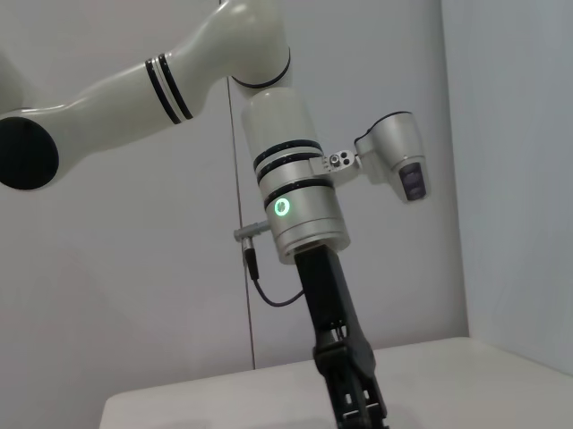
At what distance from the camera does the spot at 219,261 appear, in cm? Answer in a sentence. The depth of the spot at 219,261 is 82.9 cm.
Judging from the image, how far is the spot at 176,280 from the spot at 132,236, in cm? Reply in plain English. Straight-line distance, the spot at 176,280 to the spot at 132,236: 9.2 cm.
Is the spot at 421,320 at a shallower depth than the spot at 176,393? Nope
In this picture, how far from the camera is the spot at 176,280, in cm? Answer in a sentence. The distance from the camera to the spot at 176,280 comes out to 81.9 cm.
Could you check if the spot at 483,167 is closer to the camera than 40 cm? Nope
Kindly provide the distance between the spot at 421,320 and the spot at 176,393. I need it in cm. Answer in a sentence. The distance of the spot at 421,320 from the spot at 176,393 is about 40.8 cm.
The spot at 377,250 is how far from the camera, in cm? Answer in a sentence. The spot at 377,250 sits 88.1 cm from the camera.
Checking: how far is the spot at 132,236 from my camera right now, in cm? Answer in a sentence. The depth of the spot at 132,236 is 80.1 cm.
